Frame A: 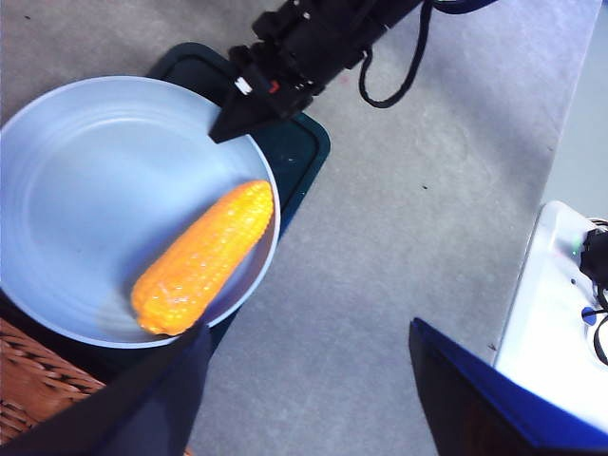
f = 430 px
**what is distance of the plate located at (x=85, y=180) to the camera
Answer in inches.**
Maybe 12.8 in.

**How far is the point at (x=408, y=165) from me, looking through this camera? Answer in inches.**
Close to 17.0 in.

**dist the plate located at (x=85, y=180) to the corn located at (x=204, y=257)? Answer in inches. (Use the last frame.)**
Approximately 4.5 in.

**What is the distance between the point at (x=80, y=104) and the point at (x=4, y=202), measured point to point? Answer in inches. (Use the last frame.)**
My estimate is 3.4 in.

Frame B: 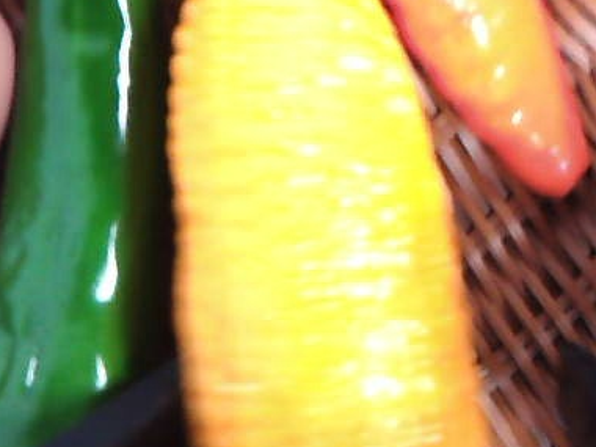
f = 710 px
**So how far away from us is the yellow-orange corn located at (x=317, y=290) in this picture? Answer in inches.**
Looks like 3.9 in.

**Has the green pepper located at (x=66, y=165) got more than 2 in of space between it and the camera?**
yep

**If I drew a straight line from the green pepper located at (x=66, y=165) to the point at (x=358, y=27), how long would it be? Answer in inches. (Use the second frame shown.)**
The distance is about 2.1 in.

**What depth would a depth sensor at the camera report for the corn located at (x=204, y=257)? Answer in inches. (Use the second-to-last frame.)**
Roughly 11.8 in from the viewpoint.

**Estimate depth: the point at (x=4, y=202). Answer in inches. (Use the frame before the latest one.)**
Depth: 11.4 in.

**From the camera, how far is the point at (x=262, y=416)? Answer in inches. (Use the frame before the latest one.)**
It's about 12.7 in away.

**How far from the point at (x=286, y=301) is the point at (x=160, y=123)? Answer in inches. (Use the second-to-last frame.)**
Close to 7.0 in.

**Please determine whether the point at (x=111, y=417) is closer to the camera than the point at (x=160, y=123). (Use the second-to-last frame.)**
yep

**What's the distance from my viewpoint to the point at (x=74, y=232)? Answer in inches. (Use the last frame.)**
4.9 in or so.

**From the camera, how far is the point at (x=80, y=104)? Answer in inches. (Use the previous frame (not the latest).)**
Approximately 12.6 in.

